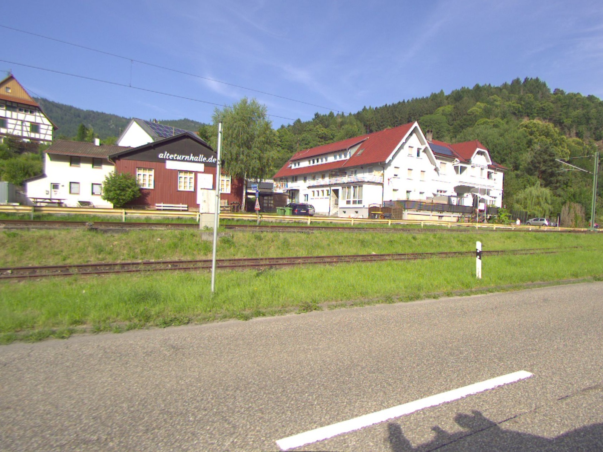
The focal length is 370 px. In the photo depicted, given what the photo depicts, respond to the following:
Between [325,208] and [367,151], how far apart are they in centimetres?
867

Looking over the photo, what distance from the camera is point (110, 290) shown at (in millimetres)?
7226

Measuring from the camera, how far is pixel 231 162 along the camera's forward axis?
34.7 meters

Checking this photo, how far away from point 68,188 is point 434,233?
36258 millimetres

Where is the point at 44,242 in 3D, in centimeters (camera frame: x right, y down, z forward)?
(-790, 49, 1150)

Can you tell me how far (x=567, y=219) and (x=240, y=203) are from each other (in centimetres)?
5438

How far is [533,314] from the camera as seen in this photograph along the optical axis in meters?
6.59

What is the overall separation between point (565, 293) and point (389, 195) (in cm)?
3657

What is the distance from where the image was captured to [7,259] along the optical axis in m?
10.3

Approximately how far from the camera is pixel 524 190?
78.0 meters

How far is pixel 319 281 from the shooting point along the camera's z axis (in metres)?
8.53

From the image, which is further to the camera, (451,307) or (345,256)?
(345,256)

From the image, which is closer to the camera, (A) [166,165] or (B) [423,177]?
(A) [166,165]

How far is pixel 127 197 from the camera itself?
35277 millimetres

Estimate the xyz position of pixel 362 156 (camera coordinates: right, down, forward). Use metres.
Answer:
(7.69, -8.40, 46.64)

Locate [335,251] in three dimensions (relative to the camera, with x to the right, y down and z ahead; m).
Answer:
(1.46, 1.04, 15.93)

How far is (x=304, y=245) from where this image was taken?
632 inches

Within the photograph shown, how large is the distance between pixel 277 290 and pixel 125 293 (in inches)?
109

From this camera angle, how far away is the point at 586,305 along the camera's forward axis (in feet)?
24.1

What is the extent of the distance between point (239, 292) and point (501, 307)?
4989mm

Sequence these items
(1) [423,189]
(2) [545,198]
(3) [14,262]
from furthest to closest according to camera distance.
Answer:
1. (2) [545,198]
2. (1) [423,189]
3. (3) [14,262]

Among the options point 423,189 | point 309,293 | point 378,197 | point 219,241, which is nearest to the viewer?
point 309,293

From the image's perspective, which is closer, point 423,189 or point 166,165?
point 166,165
